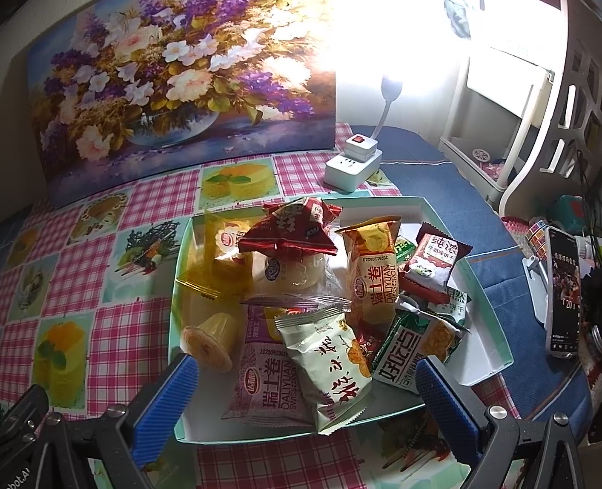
Comparing how far the counter at column 139, row 268 and the power strip at column 352, row 167 are from the camera, the farther is the power strip.
Between the tray at column 486, row 319 and the jelly cup at column 210, row 338, the one more in the foreground is the jelly cup.
From where the picture was taken, the surface at column 462, row 232 is about thirty-two centimetres away.
From where the picture was taken, the surface at column 183, row 126 is about thirty-eight centimetres away.
The tray at column 486, row 319 lies at a distance from the counter at column 139, row 268 of about thirty-nine centimetres.
Between the surface at column 382, row 308 and the painting at column 179, row 77, the one closer to the camera is the surface at column 382, row 308.
The estimated depth of the surface at column 425, row 424 from the camera is sixteen centimetres.
